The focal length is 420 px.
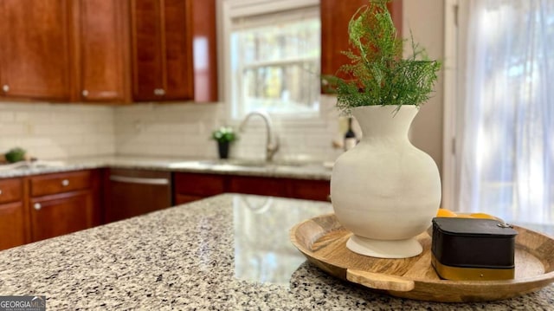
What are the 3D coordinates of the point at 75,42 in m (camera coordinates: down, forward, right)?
(-0.91, 3.39, -1.62)

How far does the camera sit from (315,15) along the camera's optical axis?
323 centimetres

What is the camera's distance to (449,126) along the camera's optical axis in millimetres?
2830

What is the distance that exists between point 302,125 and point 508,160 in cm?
146

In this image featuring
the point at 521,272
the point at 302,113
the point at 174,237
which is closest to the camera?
the point at 521,272

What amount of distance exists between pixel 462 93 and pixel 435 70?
7.04 feet

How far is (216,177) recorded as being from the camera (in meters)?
2.95

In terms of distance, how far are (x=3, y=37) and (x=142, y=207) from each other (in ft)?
5.05

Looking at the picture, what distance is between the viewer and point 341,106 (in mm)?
909

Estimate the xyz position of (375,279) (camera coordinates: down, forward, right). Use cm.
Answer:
(19, 66, 15)

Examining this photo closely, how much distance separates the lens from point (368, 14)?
0.86 metres

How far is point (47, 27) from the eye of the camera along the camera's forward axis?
3227 millimetres

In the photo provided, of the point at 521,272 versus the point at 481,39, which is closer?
the point at 521,272

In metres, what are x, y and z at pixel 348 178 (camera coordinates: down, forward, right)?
(0.04, 0.82, 0.14)

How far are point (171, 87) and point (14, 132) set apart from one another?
4.34 ft

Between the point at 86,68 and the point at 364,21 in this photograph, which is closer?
the point at 364,21

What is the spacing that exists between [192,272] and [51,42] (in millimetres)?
3110

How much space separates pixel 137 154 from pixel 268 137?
1510 millimetres

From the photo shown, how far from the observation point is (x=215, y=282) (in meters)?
0.76

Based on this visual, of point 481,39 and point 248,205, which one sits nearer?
point 248,205

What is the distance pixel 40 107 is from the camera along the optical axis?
357cm

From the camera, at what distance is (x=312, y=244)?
3.12 feet

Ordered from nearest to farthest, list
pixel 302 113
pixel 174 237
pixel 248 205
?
pixel 174 237 → pixel 248 205 → pixel 302 113
